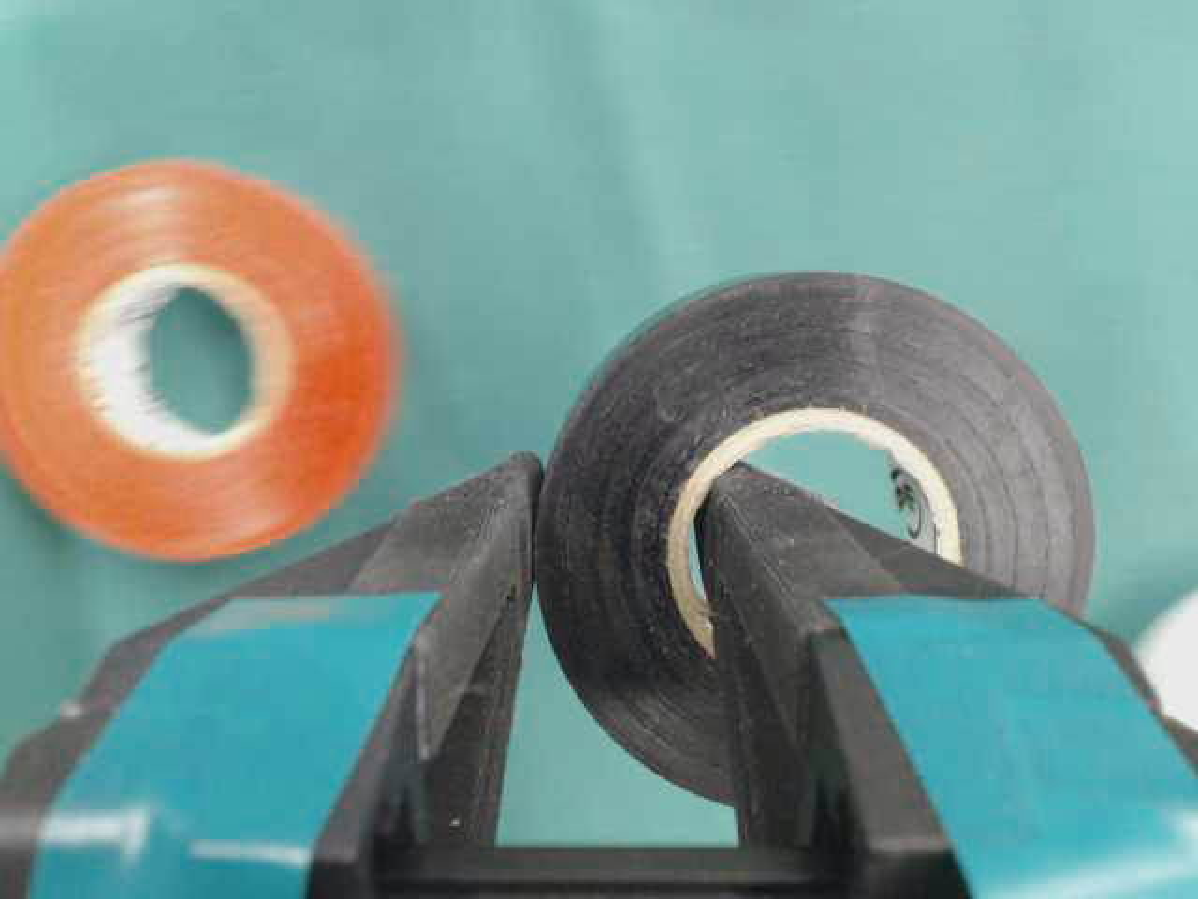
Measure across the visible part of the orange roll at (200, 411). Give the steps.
Physical span ≈ 7.4 cm
Endpoints: (200, 163), (200, 559)
Span in the image = 559 - 163 = 396 px
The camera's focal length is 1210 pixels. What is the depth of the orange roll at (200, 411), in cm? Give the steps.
Distance from the camera = focal length × physical span / span in the image = 1210 × 7.4 / 396 = 22.6 cm
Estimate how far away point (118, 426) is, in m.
0.23
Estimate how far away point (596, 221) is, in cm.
24.3
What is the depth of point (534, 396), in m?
0.24
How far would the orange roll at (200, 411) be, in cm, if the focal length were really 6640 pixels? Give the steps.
Distance from the camera = focal length × physical span / span in the image = 6640 × 7.4 / 396 = 124.1 cm
